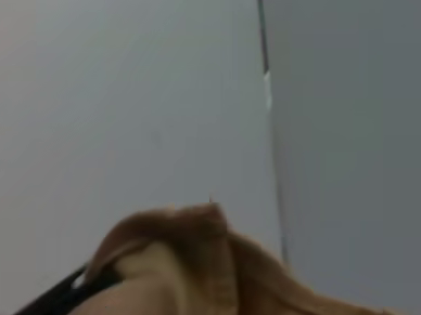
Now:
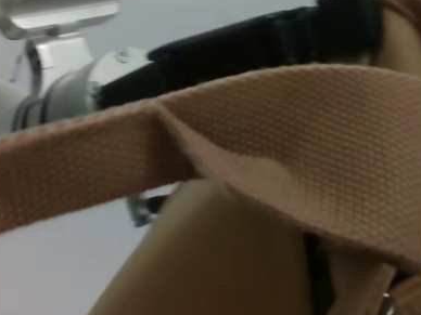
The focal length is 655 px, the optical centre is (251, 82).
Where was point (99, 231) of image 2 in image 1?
out of view
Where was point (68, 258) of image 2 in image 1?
out of view
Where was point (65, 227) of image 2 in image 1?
out of view
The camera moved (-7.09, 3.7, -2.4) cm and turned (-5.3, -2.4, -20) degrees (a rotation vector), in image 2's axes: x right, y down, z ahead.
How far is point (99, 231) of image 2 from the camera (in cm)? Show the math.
Same point in image 1: out of view, so can't triangulate
Estimated depth ≈ 78.7 cm
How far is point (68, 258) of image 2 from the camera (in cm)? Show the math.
Same point in image 1: out of view, so can't triangulate
Estimated depth ≈ 77.5 cm
